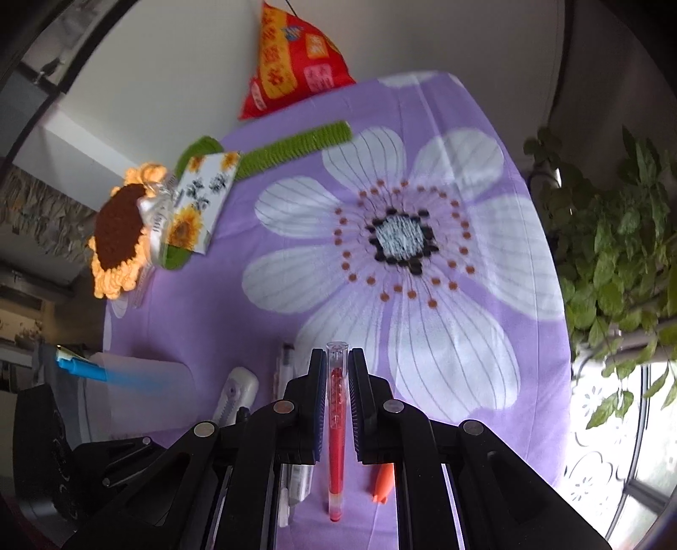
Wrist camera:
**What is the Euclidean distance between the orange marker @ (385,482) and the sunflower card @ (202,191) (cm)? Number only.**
30.0

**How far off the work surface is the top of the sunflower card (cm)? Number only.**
3.4

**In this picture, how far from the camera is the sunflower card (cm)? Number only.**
23.2

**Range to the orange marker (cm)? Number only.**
13.1

